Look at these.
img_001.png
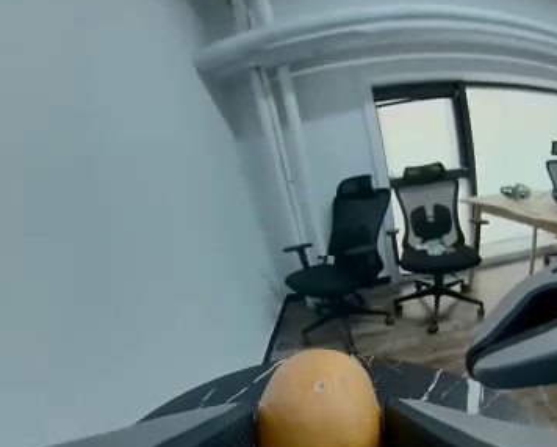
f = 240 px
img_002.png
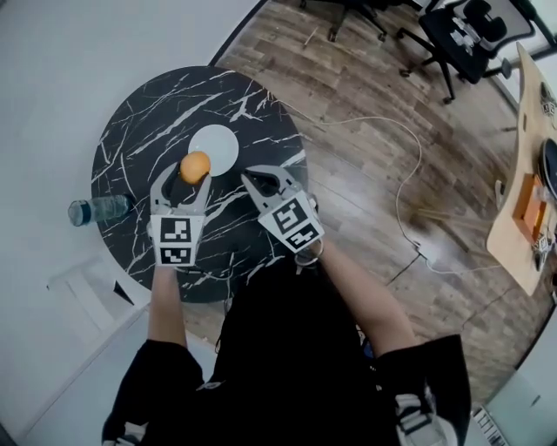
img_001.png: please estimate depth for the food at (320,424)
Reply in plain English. Around 5.9 cm.
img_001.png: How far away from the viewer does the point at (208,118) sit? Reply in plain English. Approximately 162.5 cm.
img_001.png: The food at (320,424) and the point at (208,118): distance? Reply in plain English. Around 181.8 cm.
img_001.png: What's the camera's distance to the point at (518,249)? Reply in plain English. It's about 159.1 cm away.
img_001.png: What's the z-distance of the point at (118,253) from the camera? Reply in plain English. That's 68.2 cm.
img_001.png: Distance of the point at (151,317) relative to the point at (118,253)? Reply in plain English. The distance is about 22.9 cm.
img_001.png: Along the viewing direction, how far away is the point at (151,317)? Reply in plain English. Somewhere near 71.2 cm.
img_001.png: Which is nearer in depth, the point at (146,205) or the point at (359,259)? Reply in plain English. the point at (146,205)
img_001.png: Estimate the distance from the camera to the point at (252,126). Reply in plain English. 203.2 cm from the camera.
